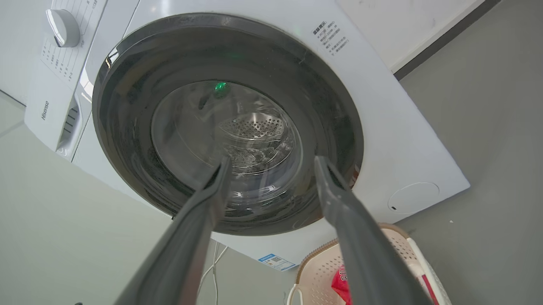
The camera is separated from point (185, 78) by 32.7 cm.
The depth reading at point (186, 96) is 37.3 cm.
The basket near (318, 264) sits 55.1 cm from the camera.
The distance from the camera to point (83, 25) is 32.5 cm.
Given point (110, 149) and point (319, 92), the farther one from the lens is point (110, 149).
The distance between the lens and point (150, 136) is 41.2 cm.
